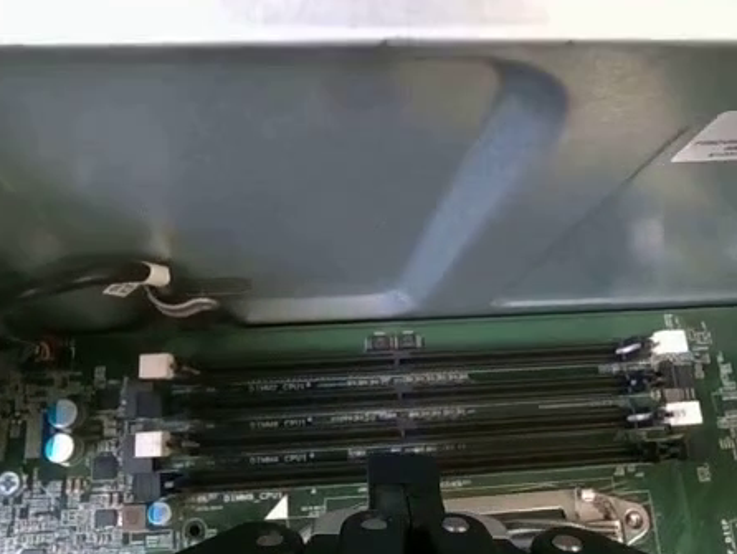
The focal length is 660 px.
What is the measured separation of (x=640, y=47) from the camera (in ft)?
0.195

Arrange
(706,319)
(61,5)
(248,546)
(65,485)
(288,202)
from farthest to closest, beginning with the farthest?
(706,319)
(65,485)
(288,202)
(248,546)
(61,5)

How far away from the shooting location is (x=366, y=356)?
195 millimetres

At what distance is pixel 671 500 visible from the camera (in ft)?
0.640

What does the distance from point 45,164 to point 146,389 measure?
3.47 inches

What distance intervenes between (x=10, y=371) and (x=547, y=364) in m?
0.158

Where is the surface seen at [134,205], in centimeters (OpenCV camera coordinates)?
(-4.2, -1.3, 11.7)

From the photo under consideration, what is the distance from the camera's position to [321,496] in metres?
0.184

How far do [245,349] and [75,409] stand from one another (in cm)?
4.9

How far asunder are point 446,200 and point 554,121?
3.5cm

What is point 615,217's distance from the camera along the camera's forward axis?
133 millimetres

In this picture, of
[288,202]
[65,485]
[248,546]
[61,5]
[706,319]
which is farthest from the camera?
[706,319]

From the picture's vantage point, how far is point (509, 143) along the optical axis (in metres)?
0.102

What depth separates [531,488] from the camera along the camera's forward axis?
189 millimetres

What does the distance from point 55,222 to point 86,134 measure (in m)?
0.034

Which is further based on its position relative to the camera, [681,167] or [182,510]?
[182,510]

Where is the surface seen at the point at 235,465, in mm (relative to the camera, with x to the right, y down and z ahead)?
(-37, 53, 182)

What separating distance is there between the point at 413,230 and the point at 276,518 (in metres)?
0.094

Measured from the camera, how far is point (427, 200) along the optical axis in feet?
0.414

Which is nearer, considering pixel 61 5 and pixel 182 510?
pixel 61 5

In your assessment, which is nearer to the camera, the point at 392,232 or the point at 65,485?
the point at 392,232

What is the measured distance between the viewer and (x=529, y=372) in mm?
199

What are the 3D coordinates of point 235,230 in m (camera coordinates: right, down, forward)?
(-0.027, -0.010, 0.134)
